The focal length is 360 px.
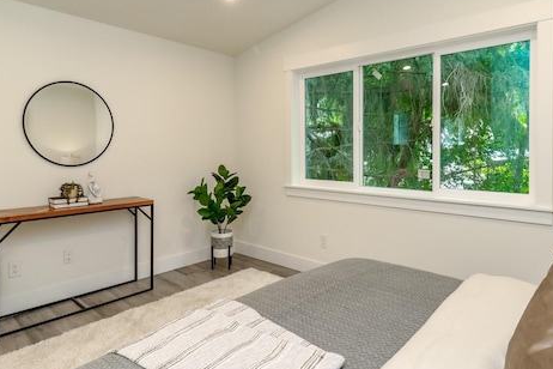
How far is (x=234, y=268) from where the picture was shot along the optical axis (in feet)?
12.5

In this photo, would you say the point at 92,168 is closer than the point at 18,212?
No

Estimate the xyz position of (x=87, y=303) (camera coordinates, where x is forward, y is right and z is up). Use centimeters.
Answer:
(309, -151, -95)

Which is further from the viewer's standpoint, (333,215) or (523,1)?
(333,215)

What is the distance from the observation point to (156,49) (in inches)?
141

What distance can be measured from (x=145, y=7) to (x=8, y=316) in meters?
2.61

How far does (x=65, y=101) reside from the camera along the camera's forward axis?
3037 mm

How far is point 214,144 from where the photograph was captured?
13.5 ft

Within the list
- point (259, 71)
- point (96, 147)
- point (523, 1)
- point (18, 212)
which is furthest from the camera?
point (259, 71)

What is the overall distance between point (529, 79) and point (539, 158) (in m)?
0.54

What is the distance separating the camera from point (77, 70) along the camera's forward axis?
3107mm

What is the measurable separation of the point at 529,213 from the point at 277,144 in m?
2.34

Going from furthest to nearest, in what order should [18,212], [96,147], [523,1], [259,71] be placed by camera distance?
[259,71] → [96,147] → [18,212] → [523,1]

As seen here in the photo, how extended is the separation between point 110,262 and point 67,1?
220 cm

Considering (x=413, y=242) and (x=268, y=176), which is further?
(x=268, y=176)

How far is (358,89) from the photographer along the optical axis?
10.6 ft

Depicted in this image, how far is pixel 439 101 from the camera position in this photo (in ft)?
8.84

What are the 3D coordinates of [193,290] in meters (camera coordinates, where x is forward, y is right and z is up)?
(3.25, -0.71, -0.91)

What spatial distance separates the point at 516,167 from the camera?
2378 millimetres

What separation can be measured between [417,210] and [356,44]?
149cm

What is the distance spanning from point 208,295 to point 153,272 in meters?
0.83

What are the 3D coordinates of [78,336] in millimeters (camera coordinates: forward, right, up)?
(2528, -1285, -983)

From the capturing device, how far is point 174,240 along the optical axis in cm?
387
